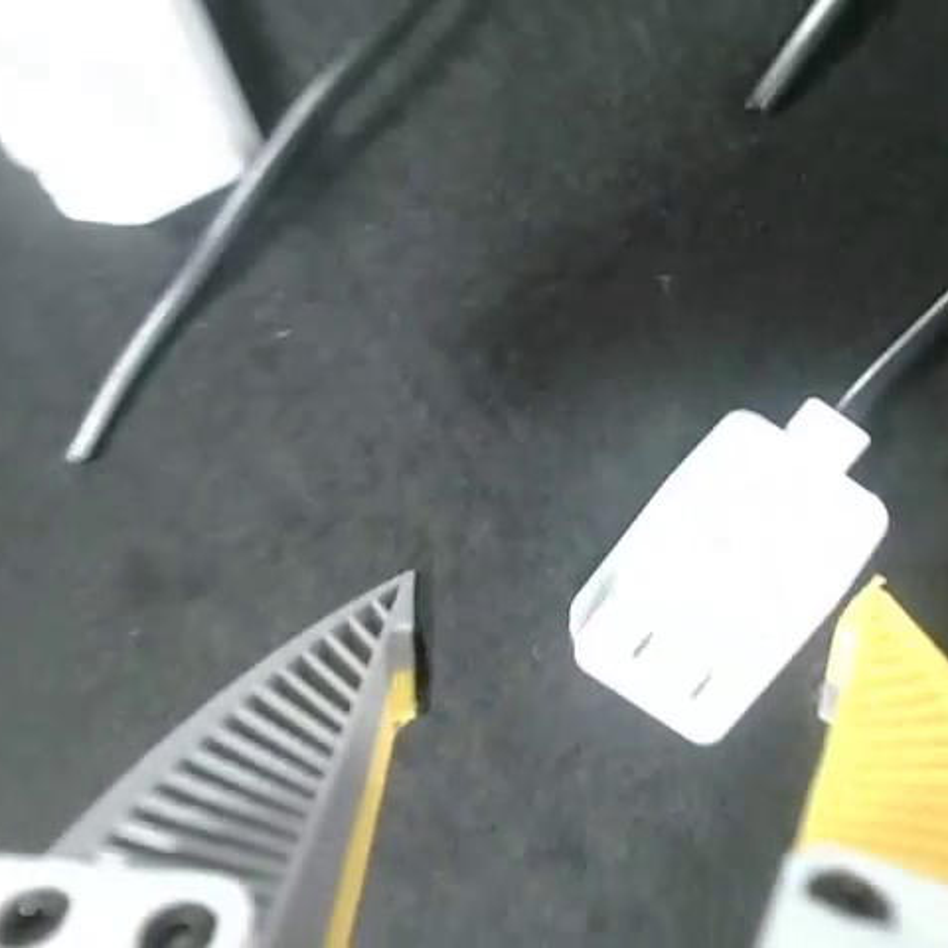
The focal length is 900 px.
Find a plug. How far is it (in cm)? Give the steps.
Position in the image: (753, 542)
Opposite edges: (628, 700), (847, 420)
Size in pixels = √((847 - 628)² + (700 - 420)²) = 355 px
Actual size ≈ 5.7 cm
Distance = focal length · actual size / size in pixels = 900 · 5.7 / 355 = 14.5 cm
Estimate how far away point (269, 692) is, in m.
0.10
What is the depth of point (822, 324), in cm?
14.8
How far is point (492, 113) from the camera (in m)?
0.15
